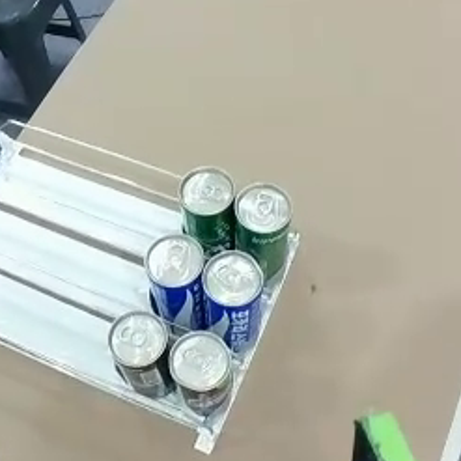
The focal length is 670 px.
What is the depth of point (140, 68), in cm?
87.0
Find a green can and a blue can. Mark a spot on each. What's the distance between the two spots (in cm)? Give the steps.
Green can: pixel (262, 206), depth ≈ 59.8 cm
Blue can: pixel (234, 280), depth ≈ 56.4 cm
Difference across the image ≈ 7.0 cm
Depth difference = 59.8 - 56.4 = 3.4 cm
Straight-line distance = √(difference across the image² + depth difference²) = √(7.0² + 3.4²) = 7.8 cm
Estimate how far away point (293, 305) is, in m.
0.700
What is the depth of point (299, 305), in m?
0.700
